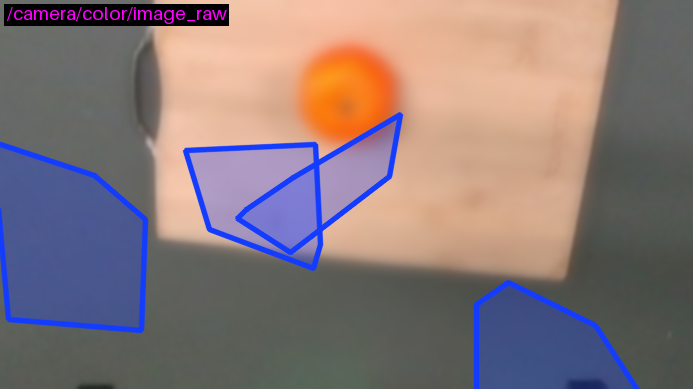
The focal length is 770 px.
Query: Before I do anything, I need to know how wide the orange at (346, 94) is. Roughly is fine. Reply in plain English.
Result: roughly 66 millimeters
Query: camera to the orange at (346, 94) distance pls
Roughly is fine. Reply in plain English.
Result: The orange at (346, 94) sits about 511 millimeters away.
